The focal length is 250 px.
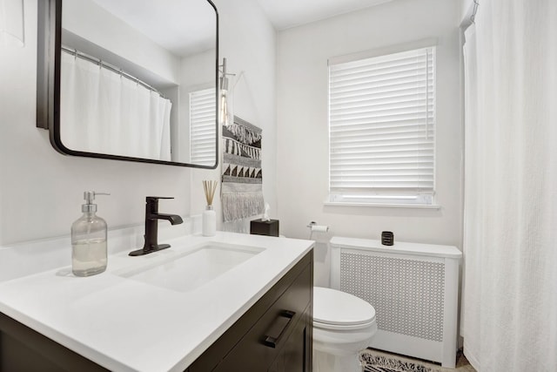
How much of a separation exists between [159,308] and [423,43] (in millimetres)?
2235

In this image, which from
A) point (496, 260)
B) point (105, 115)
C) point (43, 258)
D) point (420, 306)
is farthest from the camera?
point (420, 306)

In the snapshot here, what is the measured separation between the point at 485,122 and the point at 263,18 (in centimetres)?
172

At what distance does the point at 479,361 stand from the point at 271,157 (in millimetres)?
1835

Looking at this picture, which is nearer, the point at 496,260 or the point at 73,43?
the point at 73,43

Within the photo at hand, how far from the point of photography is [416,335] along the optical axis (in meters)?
1.65

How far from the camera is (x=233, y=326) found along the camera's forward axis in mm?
493

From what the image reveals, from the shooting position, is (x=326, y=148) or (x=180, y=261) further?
(x=326, y=148)

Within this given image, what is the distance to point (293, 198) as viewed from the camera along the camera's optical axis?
2.21 meters

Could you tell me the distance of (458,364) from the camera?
1.59 metres

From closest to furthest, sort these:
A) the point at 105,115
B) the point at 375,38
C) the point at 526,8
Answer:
the point at 105,115 < the point at 526,8 < the point at 375,38

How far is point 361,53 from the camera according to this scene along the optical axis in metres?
1.97

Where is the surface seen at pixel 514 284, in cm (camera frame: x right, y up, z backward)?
(104, -43, -110)

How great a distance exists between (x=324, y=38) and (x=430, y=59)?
32.8 inches

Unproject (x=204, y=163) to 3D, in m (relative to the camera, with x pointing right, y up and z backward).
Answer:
(-0.36, 0.11, -1.23)

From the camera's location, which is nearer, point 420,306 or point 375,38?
point 420,306

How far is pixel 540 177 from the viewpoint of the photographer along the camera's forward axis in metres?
0.99

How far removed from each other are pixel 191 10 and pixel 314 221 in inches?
64.1

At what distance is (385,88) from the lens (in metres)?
1.92

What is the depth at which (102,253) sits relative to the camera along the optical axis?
26.2 inches

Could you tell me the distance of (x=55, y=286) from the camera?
564 millimetres

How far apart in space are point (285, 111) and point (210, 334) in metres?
2.05

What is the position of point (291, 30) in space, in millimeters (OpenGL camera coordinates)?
(119, 1372, -2215)
